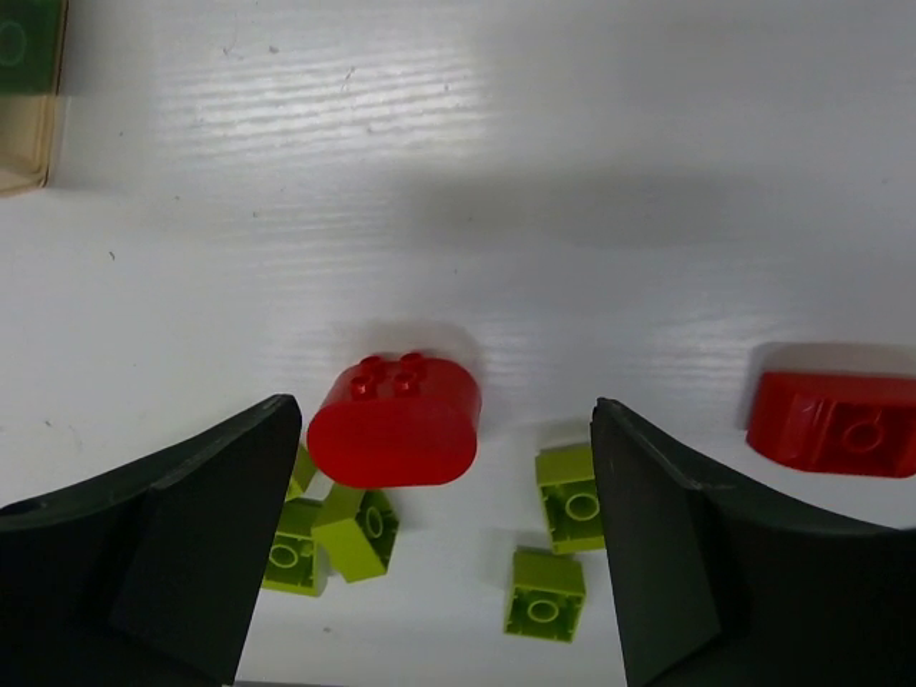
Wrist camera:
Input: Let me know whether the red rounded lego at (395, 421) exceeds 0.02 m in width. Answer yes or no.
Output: yes
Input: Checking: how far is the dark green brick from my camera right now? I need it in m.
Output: 0.171
